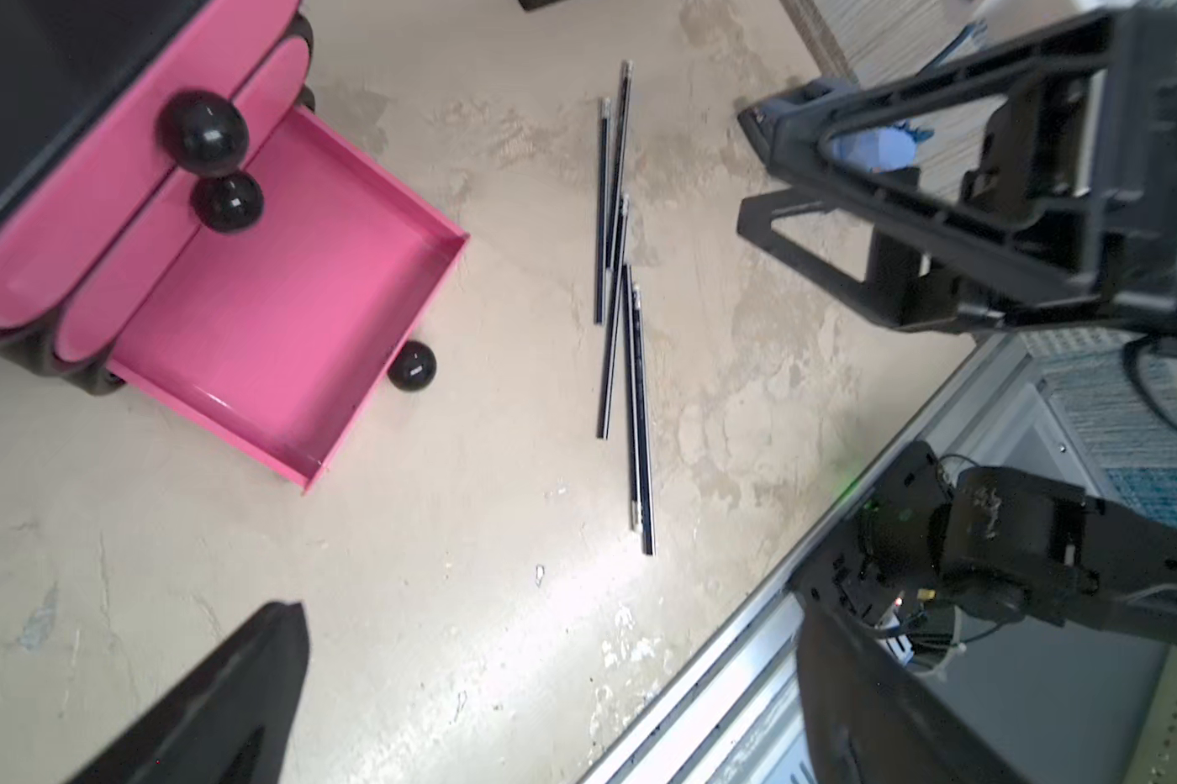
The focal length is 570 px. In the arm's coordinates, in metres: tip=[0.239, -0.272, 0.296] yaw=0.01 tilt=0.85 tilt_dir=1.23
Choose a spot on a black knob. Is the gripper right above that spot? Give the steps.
Black knob: at (205, 125)
Where the gripper would land: (395, 544)
Offset right in the image ≈ -0.096 m
Offset up in the image ≈ 0.143 m
Image right, in the arm's axes = (cos(yaw), sin(yaw)) = (cos(0.01), sin(0.01)) = (1.000, 0.010)
Image up, in the arm's axes = (-sin(yaw), cos(yaw)) = (-0.010, 1.000)
Move = offset right × image right + offset up × image up = -0.096 × (1.000, 0.010) + 0.143 × (-0.010, 1.000) = (-0.097, 0.142) m
Goal = tip + move = (0.239, -0.272) + (-0.097, 0.142) = (0.142, -0.130) m
Length of the move = √((-0.097)² + 0.142²) = 0.172 m
Lined up (within 0.02 m)? 0.172 ≥ 0.02, so no
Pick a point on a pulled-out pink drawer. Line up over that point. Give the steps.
Pulled-out pink drawer: at (272, 324)
Where the gripper would land: (395, 544)
Offset right in the image ≈ -0.084 m
Offset up in the image ≈ 0.119 m
Image right, in the arm's axes = (cos(yaw), sin(yaw)) = (cos(0.01), sin(0.01)) = (1.000, 0.010)
Image up, in the arm's axes = (-sin(yaw), cos(yaw)) = (-0.010, 1.000)
Move = offset right × image right + offset up × image up = -0.084 × (1.000, 0.010) + 0.119 × (-0.010, 1.000) = (-0.085, 0.118) m
Goal = tip + move = (0.239, -0.272) + (-0.085, 0.118) = (0.154, -0.154) m
Length of the move = √((-0.085)² + 0.118²) = 0.145 m
Lined up before moving (within 0.02 m)? 0.145 ≥ 0.02, so no
